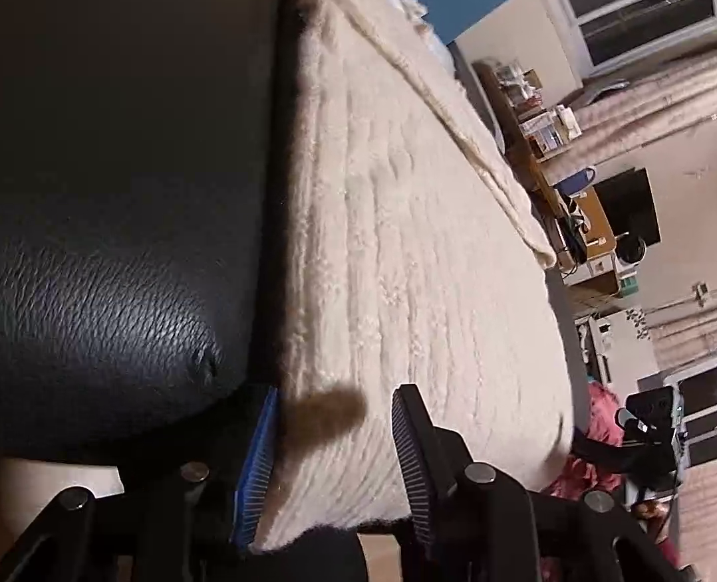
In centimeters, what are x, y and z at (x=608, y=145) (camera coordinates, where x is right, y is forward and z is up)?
(122.4, 162.2, 69.5)

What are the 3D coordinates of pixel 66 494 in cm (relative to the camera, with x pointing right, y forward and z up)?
(-6.2, 6.3, -4.5)

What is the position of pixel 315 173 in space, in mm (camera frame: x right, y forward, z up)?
(-17, 158, 47)

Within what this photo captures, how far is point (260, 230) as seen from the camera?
14.0cm

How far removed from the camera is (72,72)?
0.090m

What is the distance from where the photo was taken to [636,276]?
2.648m

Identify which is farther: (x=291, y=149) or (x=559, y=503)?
(x=291, y=149)

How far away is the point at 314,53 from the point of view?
191 millimetres

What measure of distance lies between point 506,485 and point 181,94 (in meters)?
0.156

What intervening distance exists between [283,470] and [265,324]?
4.7 centimetres

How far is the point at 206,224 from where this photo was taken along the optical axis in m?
0.121

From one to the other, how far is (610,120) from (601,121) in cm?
4.6

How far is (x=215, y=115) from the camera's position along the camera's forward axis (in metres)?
0.138

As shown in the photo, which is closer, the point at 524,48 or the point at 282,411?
the point at 282,411

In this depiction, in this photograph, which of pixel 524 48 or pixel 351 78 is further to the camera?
pixel 524 48

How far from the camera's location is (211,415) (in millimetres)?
105

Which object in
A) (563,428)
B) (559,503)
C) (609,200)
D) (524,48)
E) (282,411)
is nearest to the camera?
(559,503)

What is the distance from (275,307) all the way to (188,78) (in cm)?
9.4

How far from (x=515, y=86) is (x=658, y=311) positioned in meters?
2.274

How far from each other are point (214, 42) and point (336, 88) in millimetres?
69

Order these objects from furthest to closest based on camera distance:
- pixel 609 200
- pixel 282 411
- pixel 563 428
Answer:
pixel 609 200 → pixel 563 428 → pixel 282 411

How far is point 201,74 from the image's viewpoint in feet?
0.451

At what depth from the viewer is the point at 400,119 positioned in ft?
0.809
